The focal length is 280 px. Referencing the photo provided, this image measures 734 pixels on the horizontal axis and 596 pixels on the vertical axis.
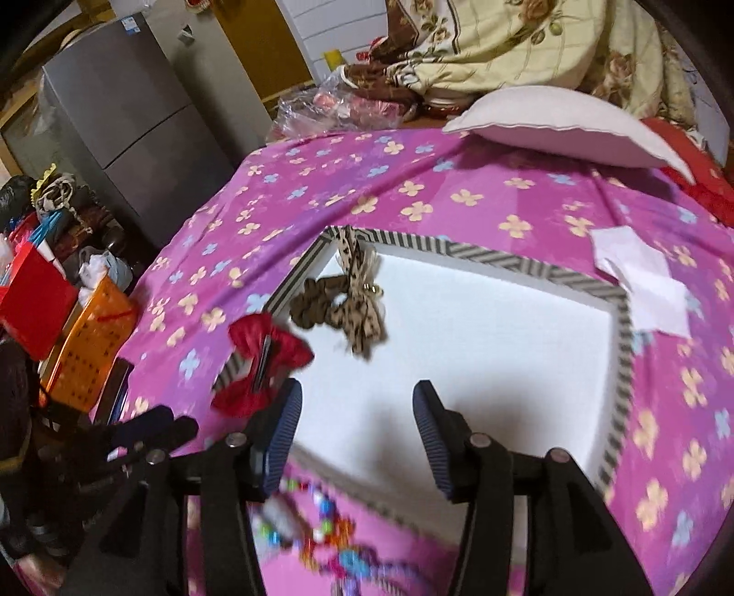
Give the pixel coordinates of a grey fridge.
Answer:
[119, 114]

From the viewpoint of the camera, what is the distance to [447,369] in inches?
8.68

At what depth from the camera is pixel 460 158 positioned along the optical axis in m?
0.399

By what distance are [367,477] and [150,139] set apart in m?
1.397

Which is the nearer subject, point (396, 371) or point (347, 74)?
point (396, 371)

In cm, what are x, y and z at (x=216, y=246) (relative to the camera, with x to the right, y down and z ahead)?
(-26.6, -13.0, 48.6)

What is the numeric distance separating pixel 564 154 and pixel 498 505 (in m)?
0.502

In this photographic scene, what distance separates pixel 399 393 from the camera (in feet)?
0.733

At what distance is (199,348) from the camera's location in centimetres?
33.6

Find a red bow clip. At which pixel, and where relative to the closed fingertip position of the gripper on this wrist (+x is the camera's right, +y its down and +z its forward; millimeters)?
(271,366), offset (-76, 12, 114)

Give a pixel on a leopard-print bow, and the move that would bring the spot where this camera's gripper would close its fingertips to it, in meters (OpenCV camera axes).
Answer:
[362, 316], offset (0.006, -0.034, 0.110)

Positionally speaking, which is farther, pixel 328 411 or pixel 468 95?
pixel 468 95

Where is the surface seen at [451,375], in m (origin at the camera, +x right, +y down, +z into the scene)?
(0.080, 0.051, 0.216)

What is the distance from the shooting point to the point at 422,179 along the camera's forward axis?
39.3 cm

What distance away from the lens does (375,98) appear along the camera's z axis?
24.48 inches

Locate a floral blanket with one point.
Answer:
(527, 32)

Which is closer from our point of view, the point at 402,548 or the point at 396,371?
the point at 402,548

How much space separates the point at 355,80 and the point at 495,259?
773mm

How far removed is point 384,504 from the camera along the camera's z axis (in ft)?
0.571

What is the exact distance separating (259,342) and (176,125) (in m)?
1.317

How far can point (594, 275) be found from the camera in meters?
0.214

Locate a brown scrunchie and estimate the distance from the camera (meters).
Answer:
[317, 307], 0.276 meters
